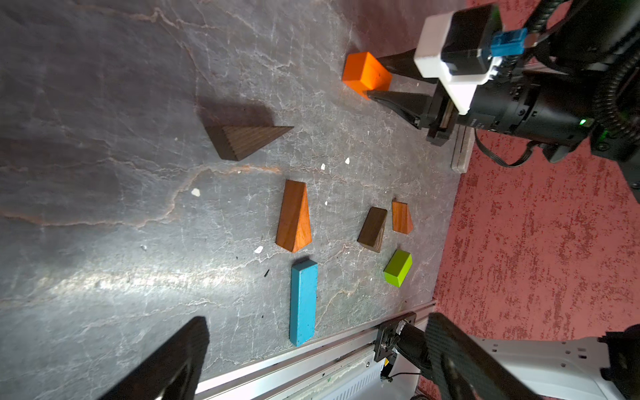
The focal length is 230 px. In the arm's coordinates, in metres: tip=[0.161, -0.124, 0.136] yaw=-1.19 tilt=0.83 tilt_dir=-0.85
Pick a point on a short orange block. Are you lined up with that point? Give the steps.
Short orange block: pixel (365, 75)
Where the gripper would land if lowered straight down: (204, 238)
Gap right in the image ≈ 0.178 m
Gap up in the image ≈ 0.140 m
Image right, in the arm's axes = (cos(yaw), sin(yaw)) = (cos(-1.19), sin(-1.19)) = (0.372, -0.928)
Image up, in the arm's axes = (-sin(yaw), cos(yaw)) = (0.928, 0.372)
Move = gap right * image right + gap up * image up = 0.178 * (0.372, -0.928) + 0.140 * (0.928, 0.372) = (0.196, -0.113) m
New position = tip + move = (0.161, -0.124) + (0.196, -0.113) = (0.357, -0.237) m
Length of the move = sqrt(0.196^2 + (-0.113)^2) = 0.226 m
Lined up (within 0.02 m)? 0.226 >= 0.02, so no
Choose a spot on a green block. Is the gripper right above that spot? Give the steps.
Green block: pixel (401, 263)
Where the gripper would land if lowered straight down: (204, 238)
Gap right in the image ≈ 0.342 m
Gap up in the image ≈ -0.142 m
Image right, in the arm's axes = (cos(yaw), sin(yaw)) = (cos(-1.19), sin(-1.19)) = (0.372, -0.928)
Image up, in the arm's axes = (-sin(yaw), cos(yaw)) = (0.928, 0.372)
Move = gap right * image right + gap up * image up = 0.342 * (0.372, -0.928) + (-0.142) * (0.928, 0.372) = (-0.005, -0.370) m
New position = tip + move = (0.161, -0.124) + (-0.005, -0.370) = (0.156, -0.494) m
Length of the move = sqrt((-0.005)^2 + (-0.370)^2) = 0.370 m
Lined up (within 0.02 m)? 0.370 >= 0.02, so no
